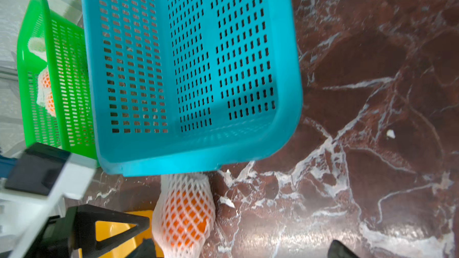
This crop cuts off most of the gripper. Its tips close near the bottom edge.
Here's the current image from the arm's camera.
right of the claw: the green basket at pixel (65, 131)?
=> No
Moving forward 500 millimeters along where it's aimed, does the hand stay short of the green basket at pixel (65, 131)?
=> No
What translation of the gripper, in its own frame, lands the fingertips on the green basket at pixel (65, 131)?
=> 322 millimeters to the left / 28 millimeters down / 230 millimeters forward
